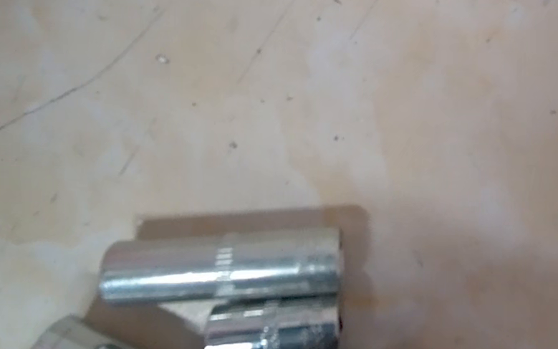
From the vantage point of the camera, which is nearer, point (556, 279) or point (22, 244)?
point (556, 279)

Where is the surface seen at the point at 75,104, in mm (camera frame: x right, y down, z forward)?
(-43, -15, 114)

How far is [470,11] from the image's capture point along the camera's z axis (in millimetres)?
93

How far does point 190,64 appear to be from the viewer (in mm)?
108

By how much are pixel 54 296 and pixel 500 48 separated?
10.8 cm

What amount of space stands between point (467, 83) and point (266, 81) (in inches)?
1.68

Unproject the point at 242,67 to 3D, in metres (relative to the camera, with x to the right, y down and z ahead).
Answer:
(-0.007, -0.022, 0.105)

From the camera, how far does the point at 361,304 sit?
10.3 cm

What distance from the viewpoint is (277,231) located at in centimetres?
10.0

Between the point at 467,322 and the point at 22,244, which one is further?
the point at 22,244

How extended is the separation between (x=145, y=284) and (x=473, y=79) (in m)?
0.08

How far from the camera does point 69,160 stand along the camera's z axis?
115 mm

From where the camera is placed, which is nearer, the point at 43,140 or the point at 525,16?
the point at 525,16

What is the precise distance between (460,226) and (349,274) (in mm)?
25

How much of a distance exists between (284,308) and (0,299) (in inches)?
2.51

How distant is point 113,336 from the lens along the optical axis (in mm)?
115

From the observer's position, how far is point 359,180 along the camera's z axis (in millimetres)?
101

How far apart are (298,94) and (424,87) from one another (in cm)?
2.7

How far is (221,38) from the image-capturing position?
106mm

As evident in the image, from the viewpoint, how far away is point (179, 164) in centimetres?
11.0

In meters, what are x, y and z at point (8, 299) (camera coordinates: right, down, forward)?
(-0.057, 0.024, 0.120)
